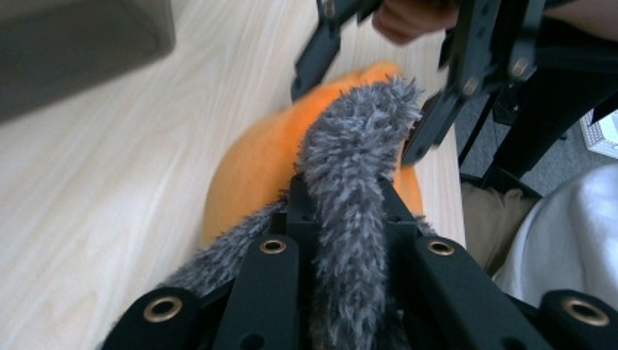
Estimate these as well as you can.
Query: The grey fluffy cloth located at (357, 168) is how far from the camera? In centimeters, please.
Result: Looking through the camera, the grey fluffy cloth located at (357, 168) is about 9 centimeters away.
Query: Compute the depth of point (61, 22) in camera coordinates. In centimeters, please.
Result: The depth of point (61, 22) is 30 centimeters.
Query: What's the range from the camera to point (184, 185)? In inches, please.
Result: Seen from the camera, point (184, 185) lies at a depth of 9 inches.
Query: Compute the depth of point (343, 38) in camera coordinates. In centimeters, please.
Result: Point (343, 38) lies at roughly 34 centimeters from the camera.
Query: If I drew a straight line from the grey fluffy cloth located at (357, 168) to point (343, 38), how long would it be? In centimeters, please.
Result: In the real scene, the grey fluffy cloth located at (357, 168) and point (343, 38) are separated by 30 centimeters, point to point.
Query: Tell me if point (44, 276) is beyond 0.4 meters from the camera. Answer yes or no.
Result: no
